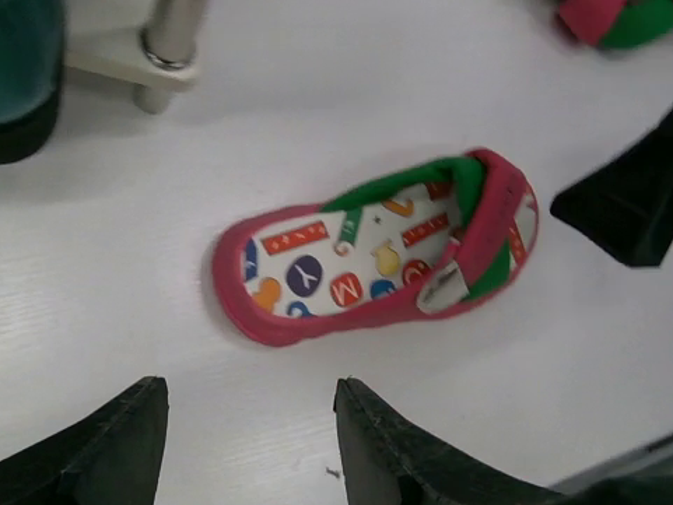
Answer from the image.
In the camera's view, should the gripper head right or left to get from the flip-flop at (426, 241) to the metal leg at (171, 32)?
left

If someone pokes the right side of the flip-flop at (426, 241) from the camera's perspective, does it slide closer or farther with respect to the metal leg at (171, 32)?
closer

